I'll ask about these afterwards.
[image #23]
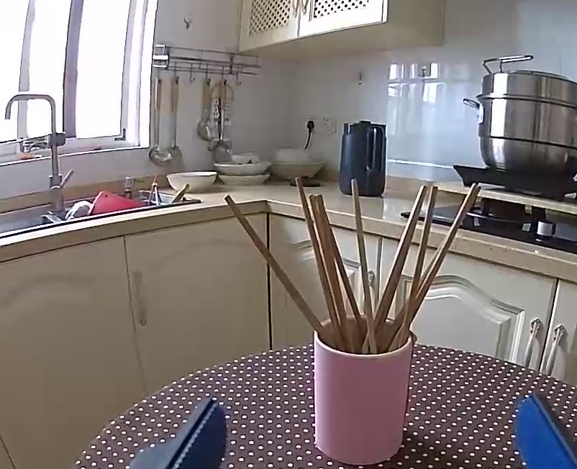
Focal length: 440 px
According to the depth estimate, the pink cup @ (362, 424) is 33.5cm from the camera.
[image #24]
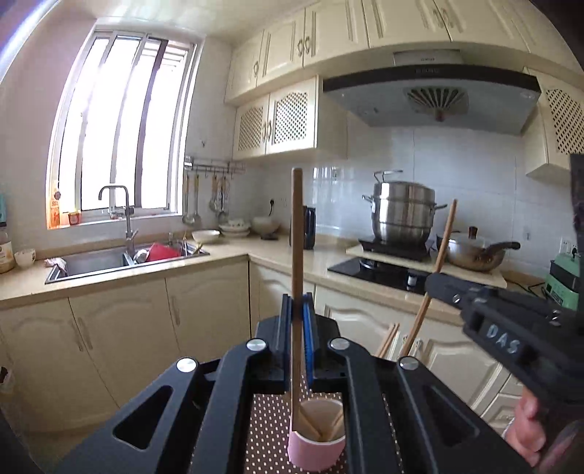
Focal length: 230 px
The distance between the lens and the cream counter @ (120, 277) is 63.3cm.
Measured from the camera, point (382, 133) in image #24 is 111.8cm away.
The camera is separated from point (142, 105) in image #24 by 101.4cm.
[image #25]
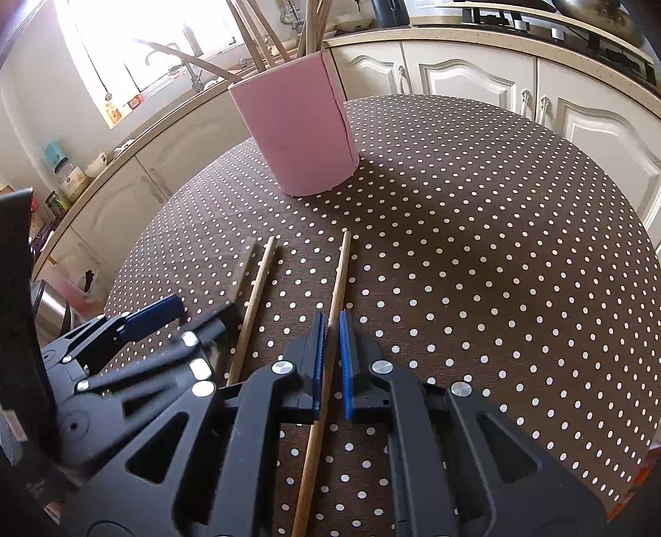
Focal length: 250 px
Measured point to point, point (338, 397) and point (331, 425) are 1.4cm apart.
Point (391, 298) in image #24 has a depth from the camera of 64.5cm.
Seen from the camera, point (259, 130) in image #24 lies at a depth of 132.7cm.
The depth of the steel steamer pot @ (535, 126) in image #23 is 86.0cm.
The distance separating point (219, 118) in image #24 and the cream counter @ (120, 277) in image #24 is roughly 128.6cm.
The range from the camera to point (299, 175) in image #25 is 20.3cm.
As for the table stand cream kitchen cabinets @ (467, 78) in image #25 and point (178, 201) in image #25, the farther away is the table stand cream kitchen cabinets @ (467, 78) in image #25.
